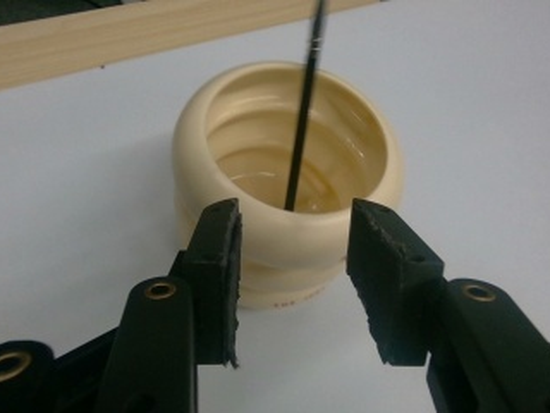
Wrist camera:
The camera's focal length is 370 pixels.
The camera sees the point at (478, 136) at a depth of 13 in.
Between the point at (425, 166) and the point at (184, 308), the distance is 11 in.
The thin black stick at (303, 121) lies at roughly 8 in from the camera.
